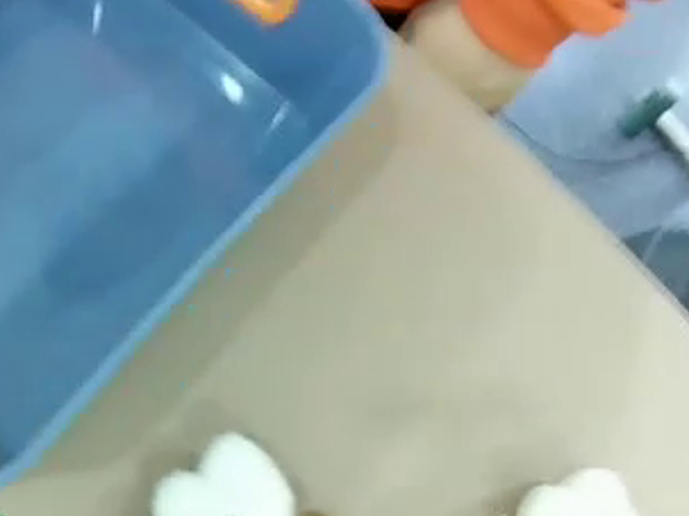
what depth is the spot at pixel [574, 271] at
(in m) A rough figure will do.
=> 0.48 m.
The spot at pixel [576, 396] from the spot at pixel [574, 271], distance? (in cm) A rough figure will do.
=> 8 cm.
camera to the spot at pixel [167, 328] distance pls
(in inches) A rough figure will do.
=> 15 in.
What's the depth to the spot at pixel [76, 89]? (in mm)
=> 398 mm.
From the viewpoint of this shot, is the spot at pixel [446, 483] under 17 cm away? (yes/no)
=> No.
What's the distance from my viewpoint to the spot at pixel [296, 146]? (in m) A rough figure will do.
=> 0.42 m.
